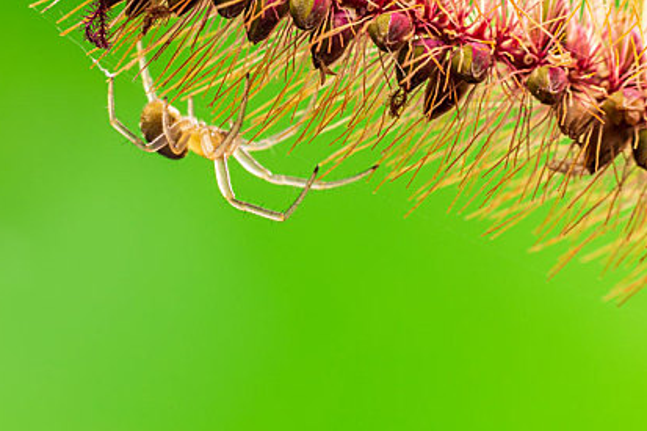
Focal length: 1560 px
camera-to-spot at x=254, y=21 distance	7 cm.
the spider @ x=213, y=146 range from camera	10 cm.
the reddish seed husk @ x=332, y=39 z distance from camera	7 cm.
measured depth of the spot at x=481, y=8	7 cm.
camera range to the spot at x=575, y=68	7 cm.
